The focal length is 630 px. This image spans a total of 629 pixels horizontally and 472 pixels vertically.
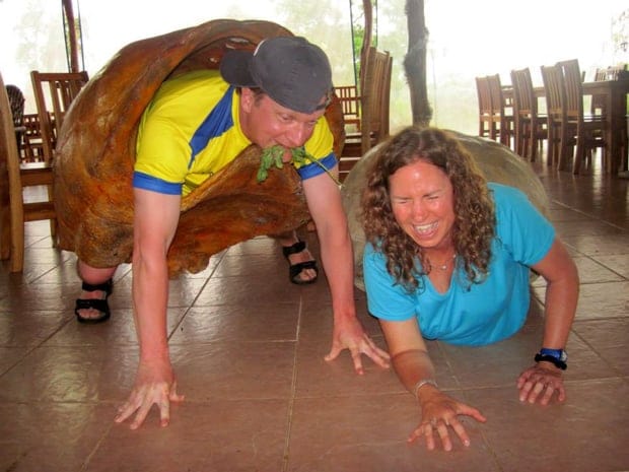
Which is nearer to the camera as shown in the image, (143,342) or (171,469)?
(171,469)

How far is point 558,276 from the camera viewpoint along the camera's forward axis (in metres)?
1.65

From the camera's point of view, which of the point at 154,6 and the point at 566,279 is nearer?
the point at 566,279

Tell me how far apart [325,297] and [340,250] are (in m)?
0.64

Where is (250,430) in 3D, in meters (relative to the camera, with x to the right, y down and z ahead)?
(-0.16, 0.49, 1.57)

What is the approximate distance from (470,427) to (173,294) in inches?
65.4

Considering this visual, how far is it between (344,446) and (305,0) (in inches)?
354

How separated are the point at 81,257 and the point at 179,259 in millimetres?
357

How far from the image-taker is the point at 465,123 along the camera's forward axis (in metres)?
11.1

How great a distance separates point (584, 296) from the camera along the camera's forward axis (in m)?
2.43

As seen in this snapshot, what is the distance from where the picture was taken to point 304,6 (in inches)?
374

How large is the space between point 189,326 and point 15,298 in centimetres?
97

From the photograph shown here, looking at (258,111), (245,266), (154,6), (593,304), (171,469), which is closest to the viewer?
(171,469)

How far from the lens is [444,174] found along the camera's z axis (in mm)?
1542

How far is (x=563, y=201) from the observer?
4.48 meters

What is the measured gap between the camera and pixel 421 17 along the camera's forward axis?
30.2 ft

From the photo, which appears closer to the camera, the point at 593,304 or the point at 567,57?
the point at 593,304

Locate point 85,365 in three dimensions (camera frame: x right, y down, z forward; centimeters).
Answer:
(-75, 42, 205)

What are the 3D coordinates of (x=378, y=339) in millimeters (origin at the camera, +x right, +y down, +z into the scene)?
(226, 363, 2197)

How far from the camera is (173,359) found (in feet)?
6.83

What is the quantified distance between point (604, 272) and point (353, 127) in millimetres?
5351

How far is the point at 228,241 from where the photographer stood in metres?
2.54

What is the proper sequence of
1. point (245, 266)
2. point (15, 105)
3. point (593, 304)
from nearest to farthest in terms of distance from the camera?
point (593, 304) → point (245, 266) → point (15, 105)
